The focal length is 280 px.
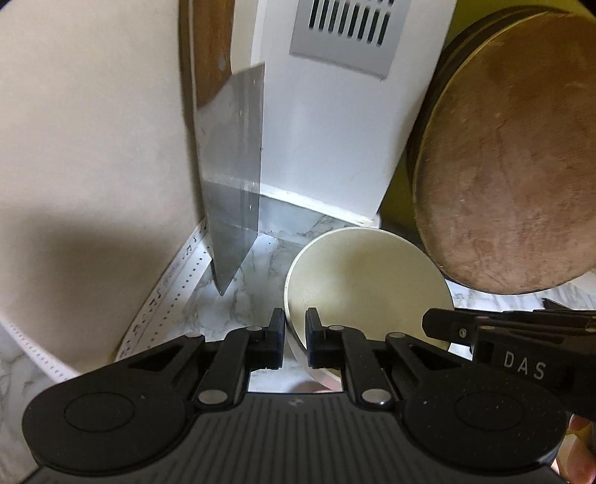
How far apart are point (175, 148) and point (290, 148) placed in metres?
0.129

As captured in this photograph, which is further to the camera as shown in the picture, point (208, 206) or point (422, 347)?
point (208, 206)

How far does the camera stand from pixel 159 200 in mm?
154

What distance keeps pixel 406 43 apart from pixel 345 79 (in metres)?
0.060

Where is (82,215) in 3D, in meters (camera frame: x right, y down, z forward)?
(-0.092, -0.014, 0.095)

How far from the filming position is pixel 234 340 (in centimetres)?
9.4

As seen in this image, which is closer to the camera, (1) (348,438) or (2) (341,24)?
(1) (348,438)

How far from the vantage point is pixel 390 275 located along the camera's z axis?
19.3 cm

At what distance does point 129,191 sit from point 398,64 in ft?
0.677

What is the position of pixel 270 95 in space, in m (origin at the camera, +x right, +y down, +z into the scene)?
(-0.021, -0.134, 0.219)

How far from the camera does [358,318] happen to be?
0.196 m

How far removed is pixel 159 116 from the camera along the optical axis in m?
0.123

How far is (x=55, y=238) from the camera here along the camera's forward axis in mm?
81

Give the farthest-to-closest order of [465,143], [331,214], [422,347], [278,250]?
[278,250] > [331,214] > [465,143] > [422,347]

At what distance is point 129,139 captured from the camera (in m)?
0.108

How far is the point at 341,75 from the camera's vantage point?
19.2 centimetres

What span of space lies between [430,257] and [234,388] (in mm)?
289

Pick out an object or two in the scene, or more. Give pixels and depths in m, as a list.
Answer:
- grey vent (346, 33): 0.165 m
- marble counter (238, 298): 0.270 m
- cream bowl (365, 275): 0.198 m
- large round wooden chopping board (510, 167): 0.184 m
- cleaver (233, 174): 0.208 m
